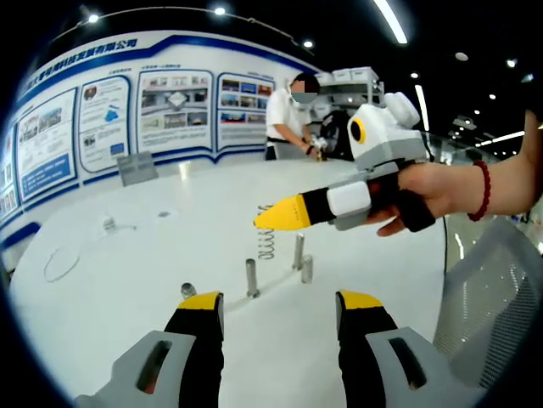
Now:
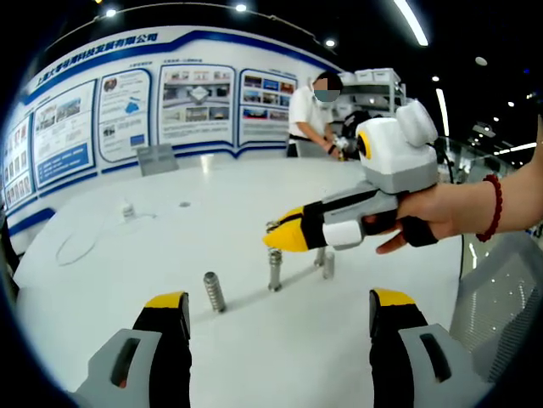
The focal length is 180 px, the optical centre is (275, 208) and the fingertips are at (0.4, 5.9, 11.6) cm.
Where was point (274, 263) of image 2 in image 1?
[250, 271]
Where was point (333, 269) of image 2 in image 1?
[312, 273]
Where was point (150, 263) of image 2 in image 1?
[133, 275]
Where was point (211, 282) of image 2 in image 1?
[188, 293]
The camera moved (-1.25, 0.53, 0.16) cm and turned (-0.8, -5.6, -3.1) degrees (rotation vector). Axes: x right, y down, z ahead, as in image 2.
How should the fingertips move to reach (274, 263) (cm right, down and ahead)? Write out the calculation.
Same point in image 1: (250, 271)
Lens distortion: small
Corrected for the turn = (250, 271) rotated by (0.8, 5.6, 3.1) degrees = (265, 267)
Disparity in x = 265 - 274 = -9 px, too small to triangulate
Estimated depth ≈ 19.8 cm
Right of the camera ≈ -0.2 cm
Down from the camera ≈ 6.3 cm
Offset = (right, down, depth) - fingertips = (-0.2, 6.3, 19.8) - (0.4, 5.9, 11.6) = (-0.6, 0.4, 8.2) cm
Would the fingertips close on that exact spot? no
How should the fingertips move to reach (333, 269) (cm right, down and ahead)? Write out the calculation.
Same point in image 1: (312, 273)
Lens distortion: small
Corrected for the turn = (312, 273) rotated by (0.8, 5.6, 3.1) degrees = (327, 274)
Disparity in x = 327 - 333 = -6 px, too small to triangulate
Estimated depth ≈ 24.5 cm
Right of the camera ≈ 8.5 cm
Down from the camera ≈ 9.0 cm
Offset = (right, down, depth) - fingertips = (8.5, 9.0, 24.5) - (0.4, 5.9, 11.6) = (8.1, 3.1, 12.9) cm
Would the fingertips close on that exact spot? no
